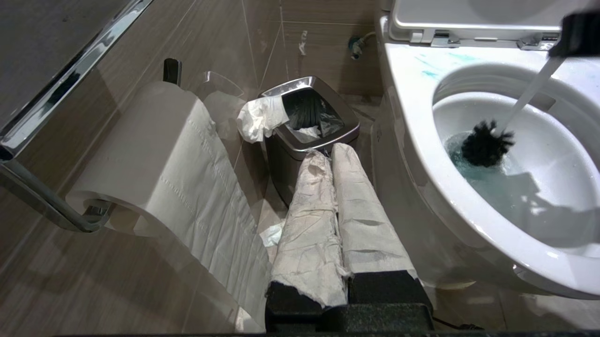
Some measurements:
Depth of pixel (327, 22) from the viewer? 98.5 cm
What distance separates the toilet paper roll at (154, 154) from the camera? 21.2 cm
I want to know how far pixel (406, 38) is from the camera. 61.4 cm
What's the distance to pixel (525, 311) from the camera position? 74.3 cm
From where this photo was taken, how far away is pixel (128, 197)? 18.6 cm
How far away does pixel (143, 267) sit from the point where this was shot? 35.5 cm
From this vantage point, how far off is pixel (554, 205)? 52.2 cm
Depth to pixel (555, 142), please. 56.8 cm
